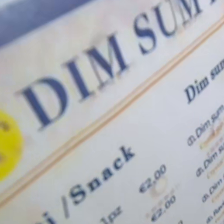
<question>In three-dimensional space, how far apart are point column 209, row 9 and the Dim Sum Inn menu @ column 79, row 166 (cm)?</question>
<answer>5.4 centimeters</answer>
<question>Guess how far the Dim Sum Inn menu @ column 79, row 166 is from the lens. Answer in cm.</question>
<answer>6.8 centimeters</answer>
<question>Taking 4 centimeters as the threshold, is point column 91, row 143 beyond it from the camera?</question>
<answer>yes</answer>
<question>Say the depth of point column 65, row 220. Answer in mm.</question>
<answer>71 millimeters</answer>
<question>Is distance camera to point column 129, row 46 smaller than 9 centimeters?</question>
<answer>yes</answer>
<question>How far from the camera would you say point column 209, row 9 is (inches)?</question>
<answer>3.2 inches</answer>
